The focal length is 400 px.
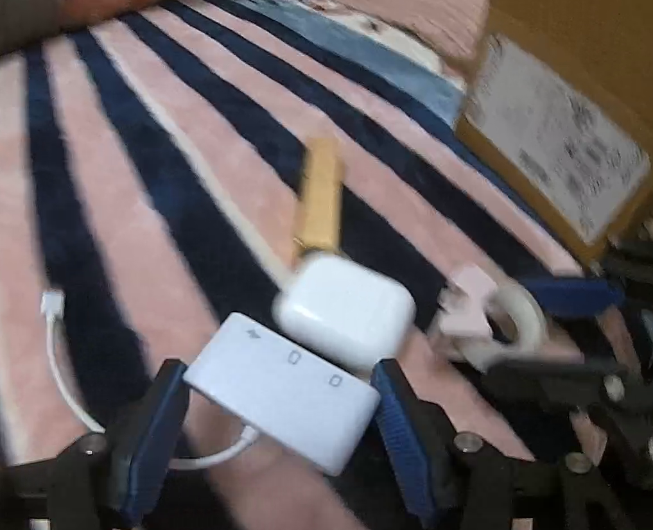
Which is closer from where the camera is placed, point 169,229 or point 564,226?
point 169,229

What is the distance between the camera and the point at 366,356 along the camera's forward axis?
14.6cm

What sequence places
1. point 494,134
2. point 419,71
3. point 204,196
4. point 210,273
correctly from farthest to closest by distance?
1. point 419,71
2. point 494,134
3. point 204,196
4. point 210,273

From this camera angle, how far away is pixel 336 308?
15.4cm

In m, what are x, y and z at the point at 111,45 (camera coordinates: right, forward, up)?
(-0.231, 0.340, 0.248)

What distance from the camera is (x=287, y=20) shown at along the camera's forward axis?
0.410 meters

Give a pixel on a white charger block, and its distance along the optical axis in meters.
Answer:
(347, 321), 0.151 meters

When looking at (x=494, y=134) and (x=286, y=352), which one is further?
(x=494, y=134)

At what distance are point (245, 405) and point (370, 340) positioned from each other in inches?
2.26

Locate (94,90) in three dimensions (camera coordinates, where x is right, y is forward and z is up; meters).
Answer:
(-0.194, 0.270, 0.152)

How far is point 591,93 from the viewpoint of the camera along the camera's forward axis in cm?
16.5

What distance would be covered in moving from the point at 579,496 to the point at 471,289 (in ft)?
0.332

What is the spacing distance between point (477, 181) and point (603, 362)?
163 millimetres

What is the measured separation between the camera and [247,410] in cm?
10.9

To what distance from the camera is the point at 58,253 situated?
0.163 meters

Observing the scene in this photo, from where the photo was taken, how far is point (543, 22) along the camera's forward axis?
0.543 ft

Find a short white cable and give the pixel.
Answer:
(53, 362)

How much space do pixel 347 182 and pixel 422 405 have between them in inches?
6.05

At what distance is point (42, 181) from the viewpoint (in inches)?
7.59

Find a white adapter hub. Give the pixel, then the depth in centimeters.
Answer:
(282, 398), 11.2 centimeters
